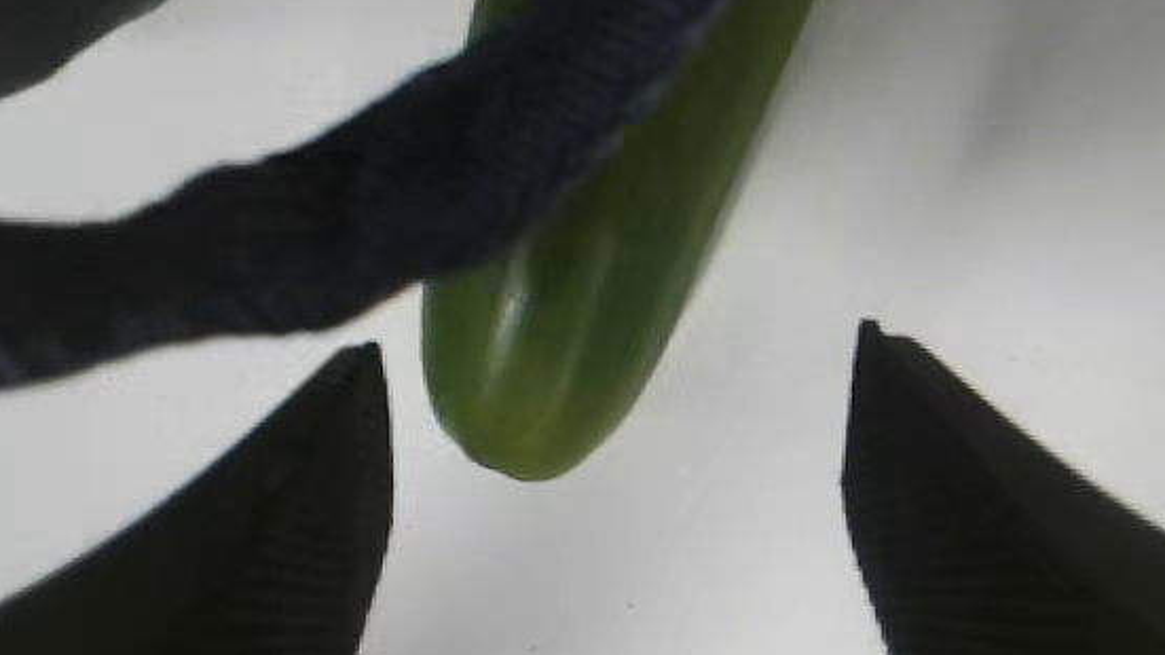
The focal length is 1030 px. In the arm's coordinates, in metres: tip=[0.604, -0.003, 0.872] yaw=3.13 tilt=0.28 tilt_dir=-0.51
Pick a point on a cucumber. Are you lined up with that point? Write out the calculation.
Cucumber: pixel (546, 341)
Where the gripper would land: (683, 271)
Offset right in the image ≈ -0.019 m
Offset up in the image ≈ -0.010 m
Image right, in the arm's axes = (cos(yaw), sin(yaw)) = (cos(3.13), sin(3.13)) = (-1.000, 0.012)
Image up, in the arm's axes = (-sin(yaw), cos(yaw)) = (-0.012, -1.000)
Move = offset right * image right + offset up * image up = -0.019 * (-1.000, 0.012) + (-0.010) * (-0.012, -1.000) = (0.019, 0.010) m
Goal = tip + move = (0.604, -0.003) + (0.019, 0.010) = (0.623, 0.007) m
Length of the move = sqrt(0.019^2 + 0.010^2) = 0.021 m
Lined up (within 0.02 m)? 0.021 >= 0.02, so no
